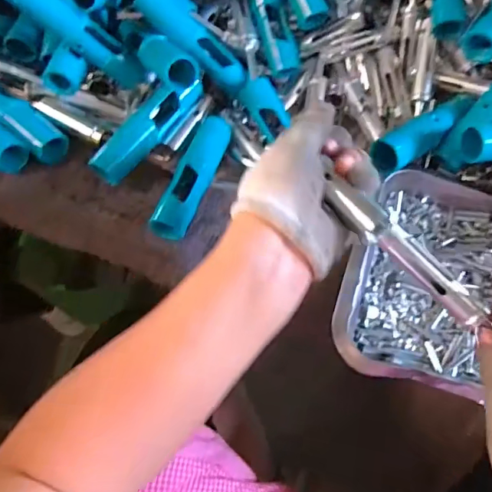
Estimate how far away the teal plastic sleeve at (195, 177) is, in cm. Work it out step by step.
Opposite edges: (222, 117), (161, 237)
True span ≈ 11.6 cm
Span in the image = √((222 - 161)² + (237 - 117)²) = 135 px
Focal length ≈ 480 px
Distance from the camera = focal length × true span / span in the image = 480 × 11.6 / 135 = 41.2 cm
